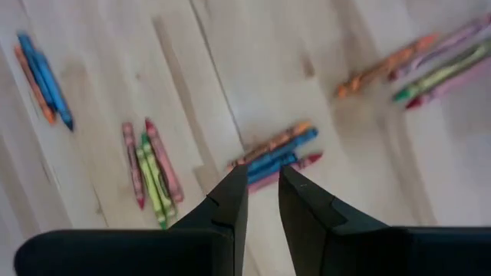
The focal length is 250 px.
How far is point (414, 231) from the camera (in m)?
0.04
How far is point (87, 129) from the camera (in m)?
0.27
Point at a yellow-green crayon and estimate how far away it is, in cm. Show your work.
Location: (169, 209)
Edges: (141, 134), (172, 216)
Size in the image = sqrt((172 - 141)^2 + (216 - 134)^2) = 88 px
Physical size: about 9.0 cm
Depth = focal length * physical size / size in the image = 250 * 9.0 / 88 = 25.6 cm
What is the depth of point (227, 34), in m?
0.24
